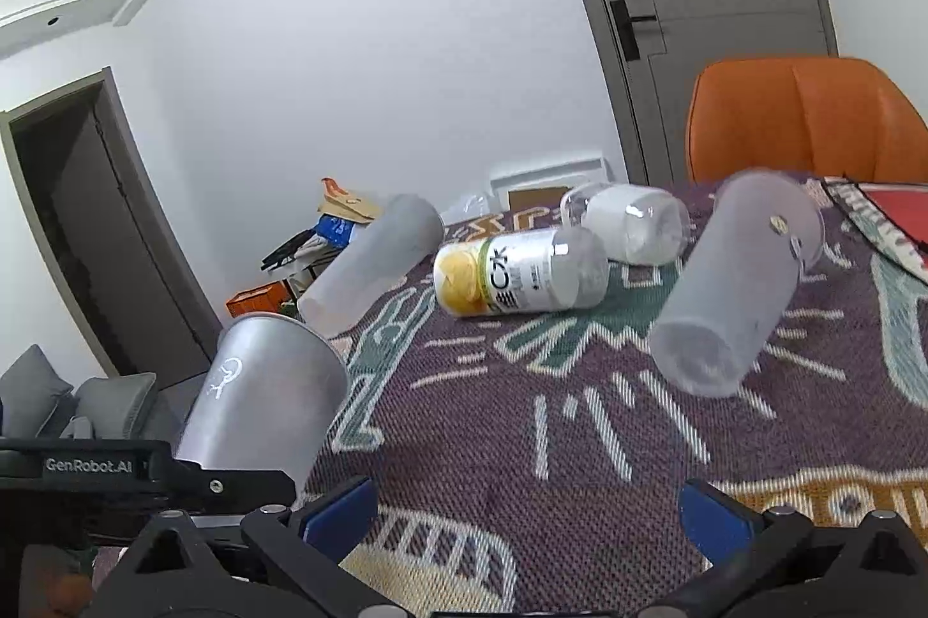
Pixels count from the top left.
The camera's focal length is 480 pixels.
If you stood where the camera is, facing the same way, which way, left or right, would you turn your head to look straight at the frosted cup?
Answer:
Right.
For the frosted cup to come late in a sideways sweep across the picture, which side should the sweep start on, right or left?
Answer:
Left.
